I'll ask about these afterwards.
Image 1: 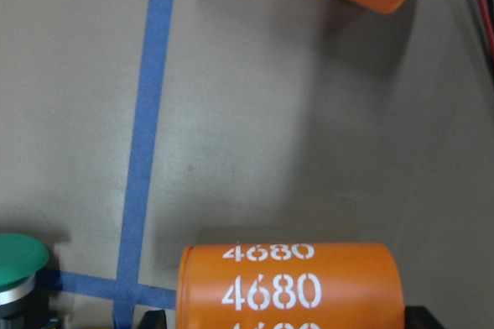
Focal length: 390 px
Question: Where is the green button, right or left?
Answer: Left.

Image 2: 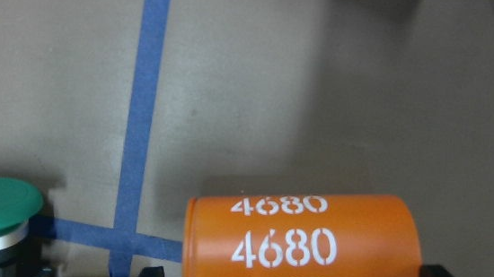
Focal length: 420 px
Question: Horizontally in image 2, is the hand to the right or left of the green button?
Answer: Right.

